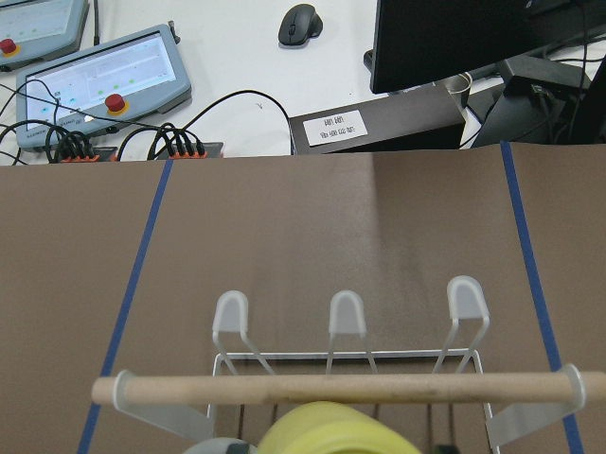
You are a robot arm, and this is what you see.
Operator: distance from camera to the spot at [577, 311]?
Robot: about 39.0 centimetres
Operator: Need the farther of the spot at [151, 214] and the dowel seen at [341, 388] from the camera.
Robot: the spot at [151, 214]
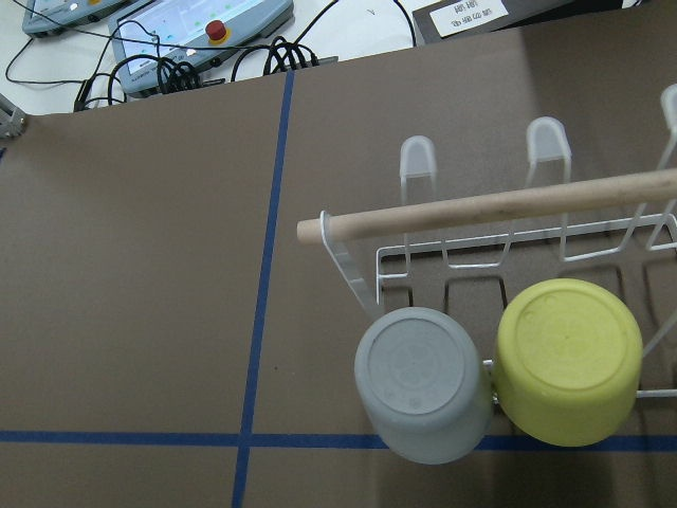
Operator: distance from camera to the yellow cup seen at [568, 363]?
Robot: about 20.3 centimetres
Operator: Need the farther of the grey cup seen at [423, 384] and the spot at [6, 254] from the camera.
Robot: the spot at [6, 254]
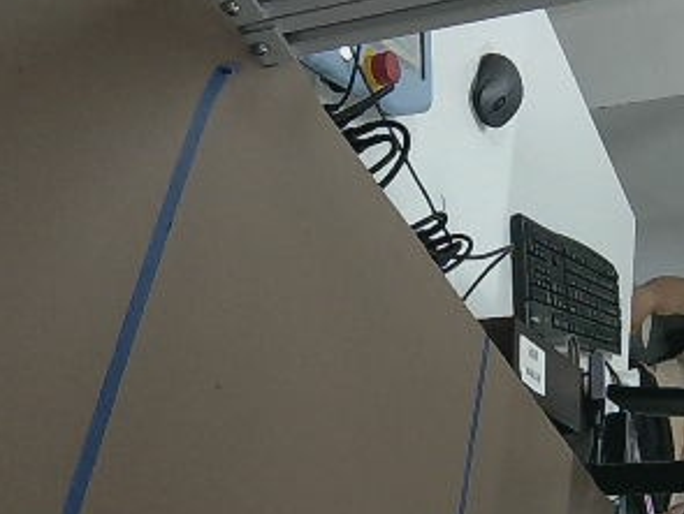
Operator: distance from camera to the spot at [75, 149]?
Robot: about 49.6 centimetres
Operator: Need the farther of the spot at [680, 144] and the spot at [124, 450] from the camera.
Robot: the spot at [680, 144]
